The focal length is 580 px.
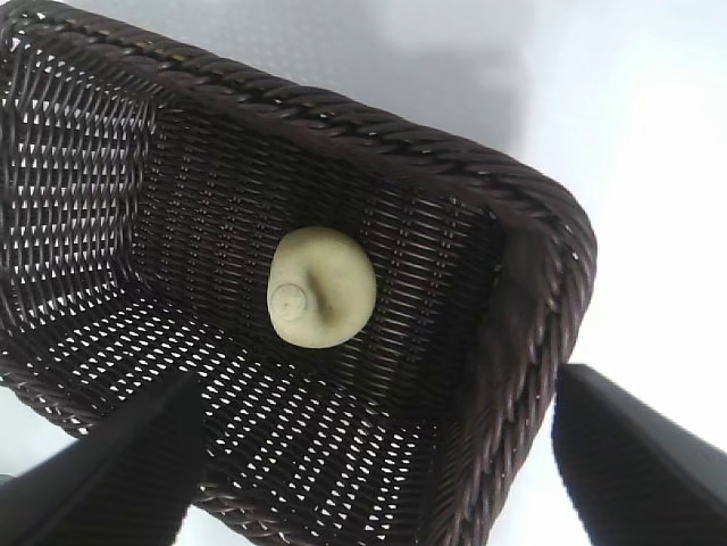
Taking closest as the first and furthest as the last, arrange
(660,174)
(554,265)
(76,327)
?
(554,265), (660,174), (76,327)

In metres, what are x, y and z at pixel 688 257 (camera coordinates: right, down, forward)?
(0.146, -0.001, 0.267)

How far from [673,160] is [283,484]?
9.11 inches

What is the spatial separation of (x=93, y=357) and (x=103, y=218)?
0.273ft

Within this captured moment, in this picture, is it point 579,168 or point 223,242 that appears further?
point 223,242

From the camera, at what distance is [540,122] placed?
0.923ft

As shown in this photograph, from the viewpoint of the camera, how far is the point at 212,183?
0.335 meters

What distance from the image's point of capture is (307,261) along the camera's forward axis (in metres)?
0.281

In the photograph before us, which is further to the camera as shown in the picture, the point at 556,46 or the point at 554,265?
the point at 556,46

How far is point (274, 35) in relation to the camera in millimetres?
319

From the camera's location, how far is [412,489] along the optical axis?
0.276 m

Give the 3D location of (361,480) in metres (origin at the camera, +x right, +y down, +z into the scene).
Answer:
(-0.003, 0.106, 0.282)

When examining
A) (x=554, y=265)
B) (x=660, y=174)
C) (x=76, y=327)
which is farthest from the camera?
(x=76, y=327)

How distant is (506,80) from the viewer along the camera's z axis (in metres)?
0.284

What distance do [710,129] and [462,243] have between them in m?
0.120

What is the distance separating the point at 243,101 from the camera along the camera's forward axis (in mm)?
222

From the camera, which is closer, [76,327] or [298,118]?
[298,118]

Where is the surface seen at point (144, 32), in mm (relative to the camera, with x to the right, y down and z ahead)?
(-89, -91, 236)

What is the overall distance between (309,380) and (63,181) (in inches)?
6.85

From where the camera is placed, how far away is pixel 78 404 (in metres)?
0.289

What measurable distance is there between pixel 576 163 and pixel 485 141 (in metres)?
0.044

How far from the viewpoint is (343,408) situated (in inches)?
12.46

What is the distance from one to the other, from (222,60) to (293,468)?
7.33 inches
